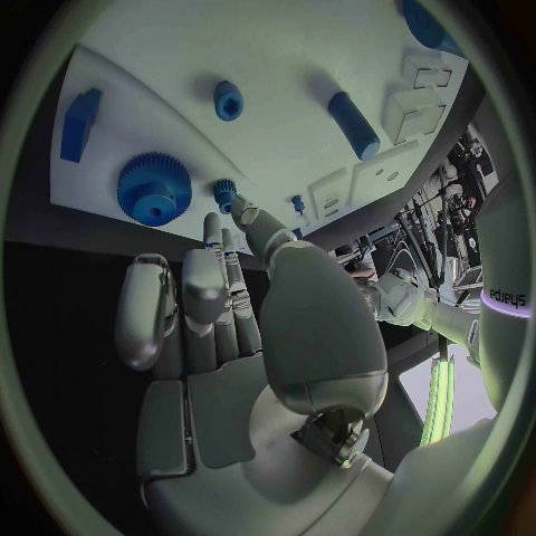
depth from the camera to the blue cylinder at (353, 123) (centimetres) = 6
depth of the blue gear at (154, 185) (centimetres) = 8
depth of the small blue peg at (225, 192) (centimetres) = 12
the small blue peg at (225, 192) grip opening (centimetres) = 2
